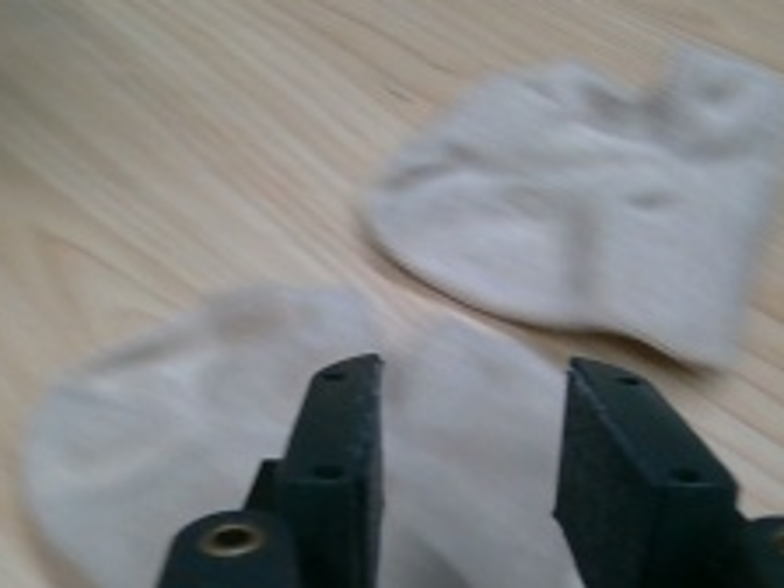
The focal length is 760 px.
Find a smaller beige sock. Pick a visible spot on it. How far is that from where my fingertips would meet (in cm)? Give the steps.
Where the fingertips would meet: at (471, 439), depth ≈ 11.2 cm
Smaller beige sock: at (575, 204), depth ≈ 18.0 cm
Ahead = object depth - fingertip depth = 18.0 - 11.2 = 6.8 cm
Right of the fingertips ≈ 3.0 cm
Down from the fingertips ≈ -5.2 cm
Distance = √(ahead² + right² + down²) = √(6.8² + 3.0² + (-5.2)²) = 9.1 cm
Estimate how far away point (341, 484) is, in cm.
7.3
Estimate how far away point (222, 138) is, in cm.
20.9
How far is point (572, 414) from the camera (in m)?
0.10
